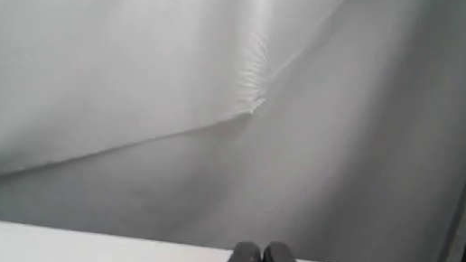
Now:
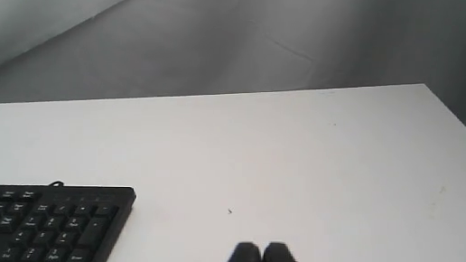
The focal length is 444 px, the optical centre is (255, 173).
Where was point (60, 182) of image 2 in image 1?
out of view
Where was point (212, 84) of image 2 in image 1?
[188, 228]
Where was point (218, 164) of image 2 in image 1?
out of view
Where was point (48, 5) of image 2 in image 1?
[56, 137]
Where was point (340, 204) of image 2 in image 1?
out of view
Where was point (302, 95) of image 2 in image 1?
out of view
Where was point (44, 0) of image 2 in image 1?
[54, 132]
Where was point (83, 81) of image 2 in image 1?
[67, 205]
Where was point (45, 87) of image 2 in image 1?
[29, 204]
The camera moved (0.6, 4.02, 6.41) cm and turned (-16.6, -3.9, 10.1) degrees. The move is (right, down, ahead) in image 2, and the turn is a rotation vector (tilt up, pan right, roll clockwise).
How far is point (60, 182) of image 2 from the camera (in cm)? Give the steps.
Same point in image 1: out of view, so can't triangulate
Depth by eye: about 47.5 cm
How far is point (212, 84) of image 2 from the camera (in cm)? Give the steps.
Same point in image 1: (188, 228)
Lens distortion: small
Corrected for the turn = (188, 228) rotated by (16.6, 3.9, -10.1) degrees = (218, 107)
Shift in y = 107 - 84 = 23 px
Pixels from centre = 107 - 173 = -66 px
Depth = (focal length * move down - pixels from centre * move ahead) / shift = (444 * 4.02 - (-66) * 6.41) / 23 = (1784.88 - (-423.06)) / 23 = 2207.94 / 23 = 96.0 cm
